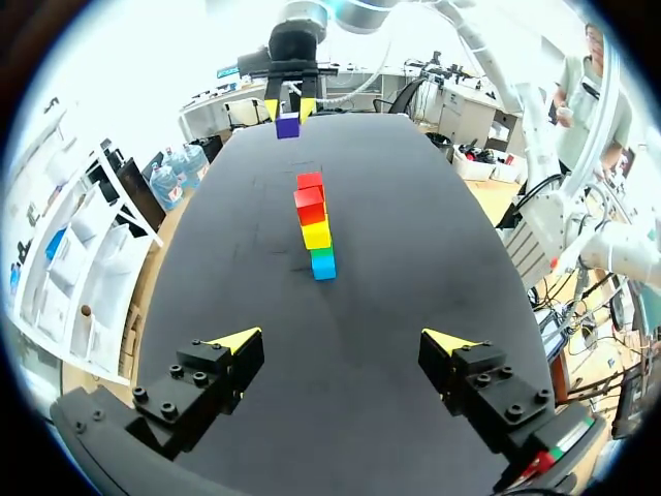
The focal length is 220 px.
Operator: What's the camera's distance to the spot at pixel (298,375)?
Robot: From the lens, the spot at pixel (298,375) is about 9 in away.
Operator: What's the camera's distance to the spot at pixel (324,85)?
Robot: From the lens, the spot at pixel (324,85) is about 83 in away.
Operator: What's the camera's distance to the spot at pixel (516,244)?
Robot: From the lens, the spot at pixel (516,244) is about 21 in away.
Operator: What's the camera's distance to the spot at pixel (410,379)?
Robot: From the lens, the spot at pixel (410,379) is about 9 in away.
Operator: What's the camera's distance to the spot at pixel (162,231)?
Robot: From the lens, the spot at pixel (162,231) is about 57 in away.
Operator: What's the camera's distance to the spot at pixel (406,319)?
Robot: From the lens, the spot at pixel (406,319) is about 11 in away.
